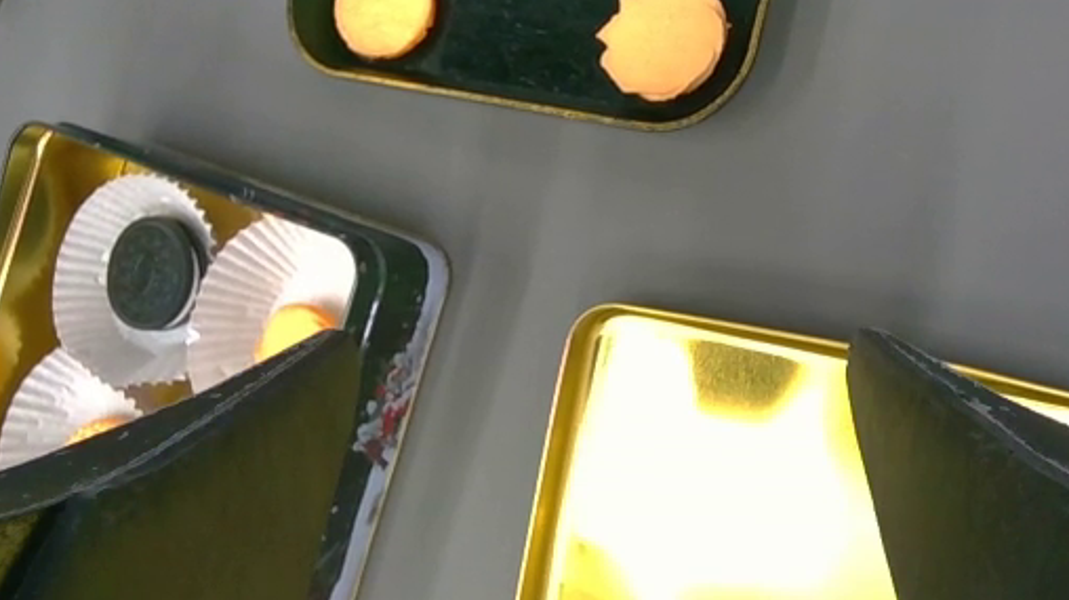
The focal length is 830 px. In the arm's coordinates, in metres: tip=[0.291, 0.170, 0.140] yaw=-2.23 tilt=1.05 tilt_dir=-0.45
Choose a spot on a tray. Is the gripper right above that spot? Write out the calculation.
Tray: pixel (708, 586)
Spot straight below the gripper: (735, 351)
Gap right in the image ≈ -0.010 m
Gap up in the image ≈ -0.075 m
Image right, in the arm's axes = (cos(yaw), sin(yaw)) = (cos(-2.23), sin(-2.23)) = (-0.612, -0.790)
Image up, in the arm's axes = (-sin(yaw), cos(yaw)) = (0.790, -0.612)
Move = gap right × image right + gap up × image up = -0.010 × (-0.612, -0.790) + (-0.075) × (0.790, -0.612) = (-0.053, 0.054) m
New position = tip + move = (0.291, 0.170) + (-0.053, 0.054) = (0.238, 0.224) m
Distance to move = √((-0.053)² + 0.054²) = 0.076 m
Lined up (within 0.02 m)? 0.076 ≥ 0.02, so no
